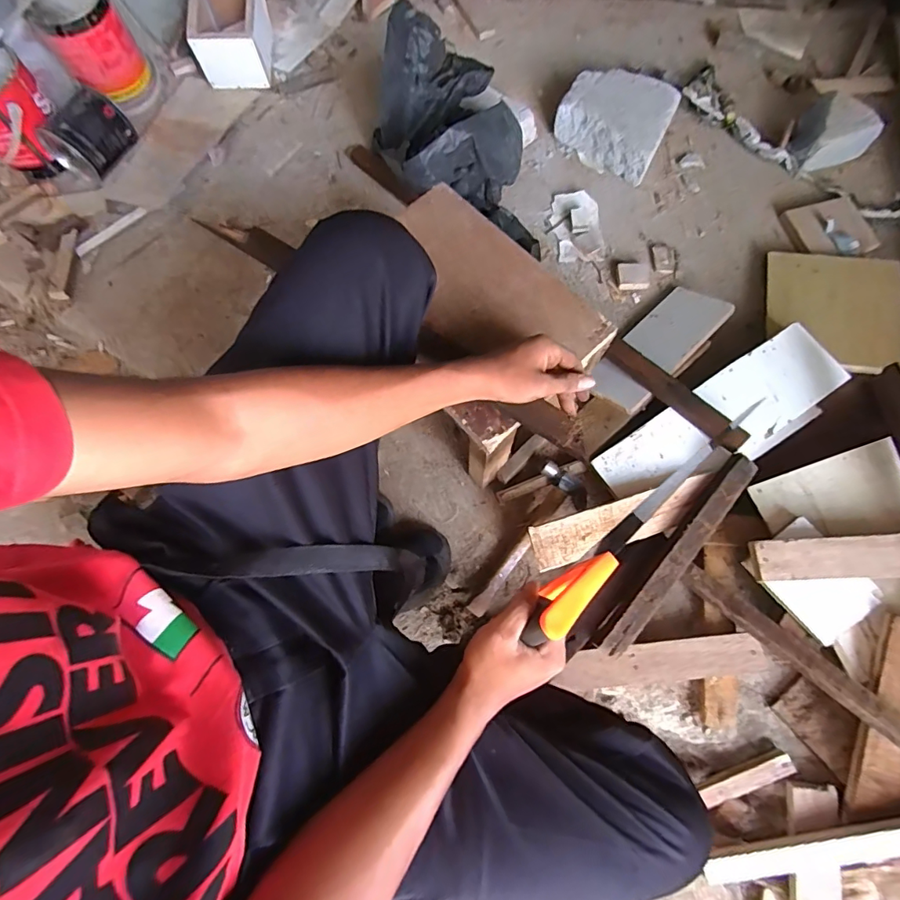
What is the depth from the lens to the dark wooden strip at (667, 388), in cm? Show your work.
Edge pixels: (609, 346), (741, 445)
True size parallel to the image plane: about 25.0 cm
Size in pixels = sqrt((741 - 609)^2 + (445 - 346)^2) = 165 px
Focal length: about 480 px
Depth = focal length * true size / size in pixels = 480 * 25.0 / 165 = 72.7 cm
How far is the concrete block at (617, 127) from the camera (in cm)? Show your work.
Edge pixels: (638, 73), (590, 168)
True size parallel to the image plane: about 20.3 cm
Size in pixels = sqrt((638 - 590)^2 + (168 - 73)^2) = 106 px
Depth = focal length * true size / size in pixels = 480 * 20.3 / 106 = 91.9 cm
